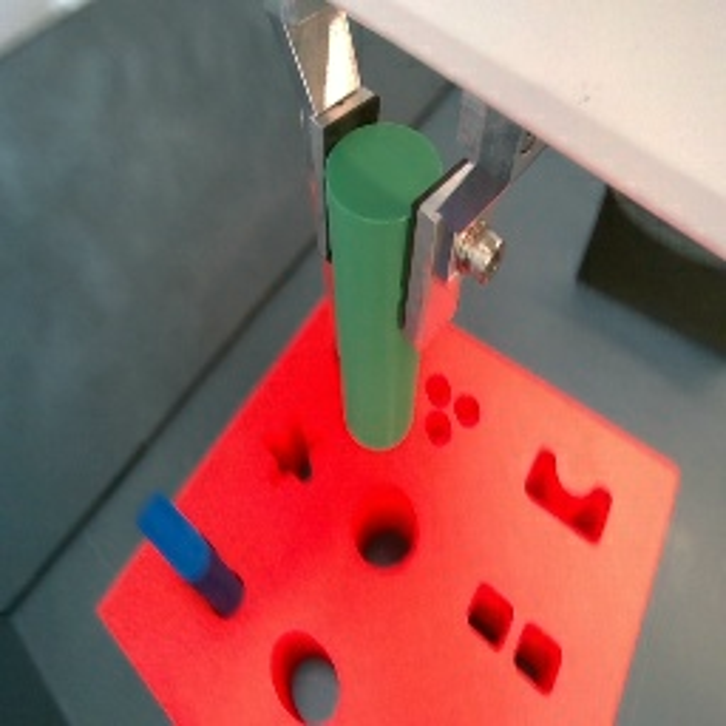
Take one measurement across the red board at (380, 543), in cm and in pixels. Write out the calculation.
Real size: about 24.7 cm
Endpoints: (185, 490), (642, 614)
Size in pixels = sqrt((642 - 185)^2 + (614 - 490)^2) = 474 px
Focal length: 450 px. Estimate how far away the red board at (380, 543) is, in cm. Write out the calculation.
Distance from the camera = focal length * real size / size in pixels = 450 * 24.7 / 474 = 23.4 cm
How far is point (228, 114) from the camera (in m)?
0.371
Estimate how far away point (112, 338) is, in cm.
32.2
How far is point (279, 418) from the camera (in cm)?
28.0
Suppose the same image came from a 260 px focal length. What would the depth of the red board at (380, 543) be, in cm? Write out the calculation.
Distance from the camera = focal length * real size / size in pixels = 260 * 24.7 / 474 = 13.5 cm
